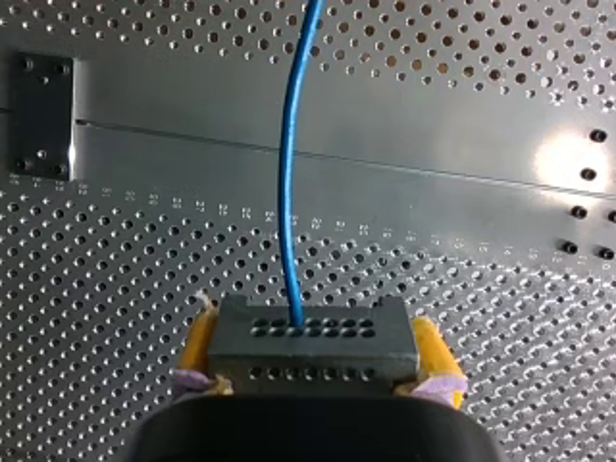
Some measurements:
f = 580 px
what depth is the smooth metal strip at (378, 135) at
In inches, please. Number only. 18.3
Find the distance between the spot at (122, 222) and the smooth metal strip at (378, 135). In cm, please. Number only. 22.8
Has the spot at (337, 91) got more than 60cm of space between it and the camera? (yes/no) no
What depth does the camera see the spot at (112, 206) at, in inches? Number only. 19.5
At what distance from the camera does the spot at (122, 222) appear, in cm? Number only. 49.6
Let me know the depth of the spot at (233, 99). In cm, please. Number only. 46.8
